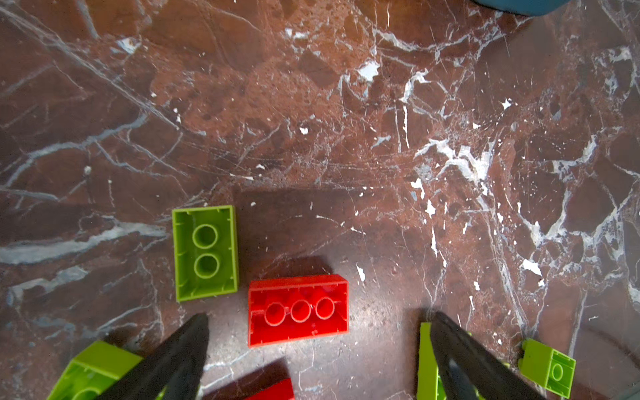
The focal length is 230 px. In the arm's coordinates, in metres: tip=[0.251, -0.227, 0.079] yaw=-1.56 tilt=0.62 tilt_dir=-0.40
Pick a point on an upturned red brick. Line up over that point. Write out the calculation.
Upturned red brick: pixel (297, 310)
Where the gripper would land: (294, 291)
Gap right in the picture ≈ 0.003 m
Gap up in the picture ≈ -0.012 m
Picture right, in the arm's axes = (cos(yaw), sin(yaw)) = (cos(-1.56), sin(-1.56)) = (0.011, -1.000)
Picture up, in the arm's axes = (-sin(yaw), cos(yaw)) = (1.000, 0.011)
Move = gap right × picture right + gap up × picture up = 0.003 × (0.011, -1.000) + (-0.012) × (1.000, 0.011) = (-0.012, -0.003) m
Target = tip + move = (0.251, -0.227) + (-0.012, -0.003) = (0.239, -0.230) m
Distance to move = √((-0.012)² + (-0.003)²) = 0.012 m
Lined up before moving (within 0.02 m)? 0.012 < 0.02, so yes
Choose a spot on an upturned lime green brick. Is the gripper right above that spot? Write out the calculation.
Upturned lime green brick: pixel (205, 252)
Where the gripper would land: (294, 291)
Gap right in the picture ≈ -0.054 m
Gap up in the picture ≈ 0.026 m
Picture right, in the arm's axes = (cos(yaw), sin(yaw)) = (cos(-1.56), sin(-1.56)) = (0.011, -1.000)
Picture up, in the arm's axes = (-sin(yaw), cos(yaw)) = (1.000, 0.011)
Move = gap right × picture right + gap up × picture up = -0.054 × (0.011, -1.000) + 0.026 × (1.000, 0.011) = (0.025, 0.054) m
Target = tip + move = (0.251, -0.227) + (0.025, 0.054) = (0.276, -0.173) m
Distance to move = √(0.025² + 0.054²) = 0.060 m
Lined up (within 0.02 m)? 0.060 ≥ 0.02, so no
